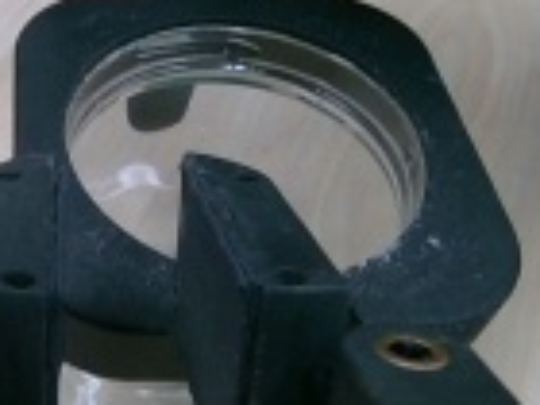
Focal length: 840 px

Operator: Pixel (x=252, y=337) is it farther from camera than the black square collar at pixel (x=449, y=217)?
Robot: No
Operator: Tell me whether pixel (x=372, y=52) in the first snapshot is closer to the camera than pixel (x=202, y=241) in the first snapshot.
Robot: No
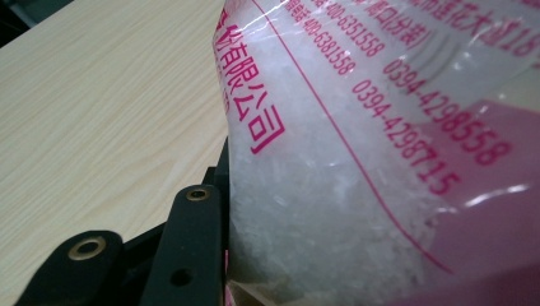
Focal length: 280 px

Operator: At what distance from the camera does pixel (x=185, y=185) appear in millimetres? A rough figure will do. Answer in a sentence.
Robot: Pixel (x=185, y=185) lies at roughly 175 mm from the camera.
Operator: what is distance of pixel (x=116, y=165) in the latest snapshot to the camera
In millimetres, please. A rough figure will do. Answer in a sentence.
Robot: In camera coordinates, pixel (x=116, y=165) in the latest snapshot has a depth of 198 mm.
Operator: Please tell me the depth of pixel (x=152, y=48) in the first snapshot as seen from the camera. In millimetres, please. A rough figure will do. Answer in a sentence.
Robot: Measured from the camera, pixel (x=152, y=48) in the first snapshot is 161 mm away.
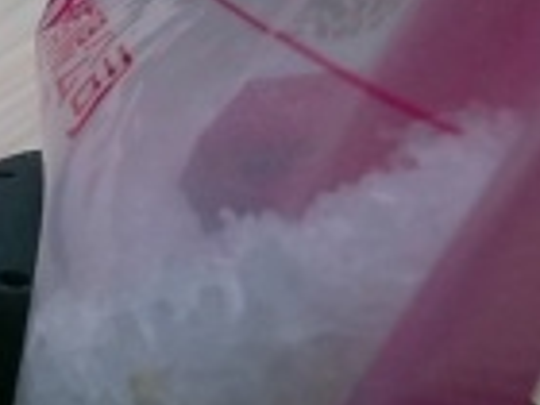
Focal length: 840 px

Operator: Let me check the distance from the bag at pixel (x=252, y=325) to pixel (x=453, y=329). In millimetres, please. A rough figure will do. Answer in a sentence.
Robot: The bag at pixel (x=252, y=325) and pixel (x=453, y=329) are 14 mm apart.
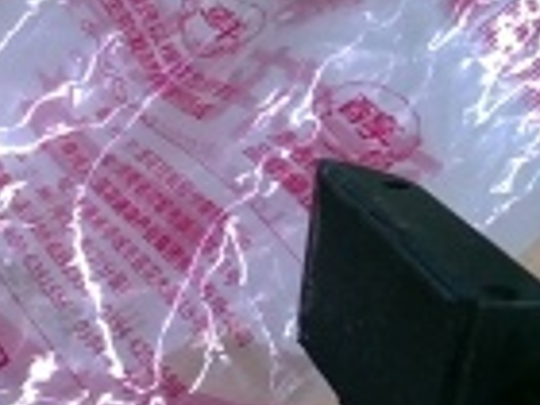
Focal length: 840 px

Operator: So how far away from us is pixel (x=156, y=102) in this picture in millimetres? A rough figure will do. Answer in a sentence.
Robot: The depth of pixel (x=156, y=102) is 172 mm.
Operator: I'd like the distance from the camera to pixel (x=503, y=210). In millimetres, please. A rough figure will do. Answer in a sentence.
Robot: Pixel (x=503, y=210) has a depth from the camera of 164 mm.
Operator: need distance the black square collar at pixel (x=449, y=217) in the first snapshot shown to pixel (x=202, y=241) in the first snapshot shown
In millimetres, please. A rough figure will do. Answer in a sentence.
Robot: From the black square collar at pixel (x=449, y=217) in the first snapshot shown to pixel (x=202, y=241) in the first snapshot shown it is 59 mm.
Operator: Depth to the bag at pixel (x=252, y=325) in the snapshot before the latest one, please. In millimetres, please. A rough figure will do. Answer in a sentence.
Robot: The scene depth at the bag at pixel (x=252, y=325) in the snapshot before the latest one is 63 mm.
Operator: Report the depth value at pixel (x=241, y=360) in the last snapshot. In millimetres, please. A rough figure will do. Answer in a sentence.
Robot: Pixel (x=241, y=360) in the last snapshot sits 144 mm from the camera.
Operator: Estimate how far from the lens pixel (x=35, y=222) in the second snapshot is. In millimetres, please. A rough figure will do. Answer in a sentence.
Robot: The distance from the camera to pixel (x=35, y=222) in the second snapshot is 187 mm.
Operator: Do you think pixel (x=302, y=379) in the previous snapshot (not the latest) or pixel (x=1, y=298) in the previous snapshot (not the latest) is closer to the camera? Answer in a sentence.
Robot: Of pixel (x=302, y=379) in the previous snapshot (not the latest) and pixel (x=1, y=298) in the previous snapshot (not the latest), the one in front from the camera's view is pixel (x=302, y=379) in the previous snapshot (not the latest).
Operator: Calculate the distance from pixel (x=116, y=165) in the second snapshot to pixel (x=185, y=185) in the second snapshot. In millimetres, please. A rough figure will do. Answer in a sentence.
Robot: Going straight from pixel (x=116, y=165) in the second snapshot to pixel (x=185, y=185) in the second snapshot covers 62 mm.
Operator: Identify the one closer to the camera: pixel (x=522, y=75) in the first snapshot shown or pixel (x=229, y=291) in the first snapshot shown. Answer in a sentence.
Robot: In the depth comparison of pixel (x=522, y=75) in the first snapshot shown and pixel (x=229, y=291) in the first snapshot shown, the closer one is pixel (x=229, y=291) in the first snapshot shown.
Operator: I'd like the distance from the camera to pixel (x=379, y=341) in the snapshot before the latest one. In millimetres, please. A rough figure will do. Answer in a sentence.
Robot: Pixel (x=379, y=341) in the snapshot before the latest one has a depth from the camera of 59 mm.
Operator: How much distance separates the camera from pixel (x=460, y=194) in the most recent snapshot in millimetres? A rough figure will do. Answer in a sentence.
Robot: The estimated depth of pixel (x=460, y=194) in the most recent snapshot from the camera is 166 mm.
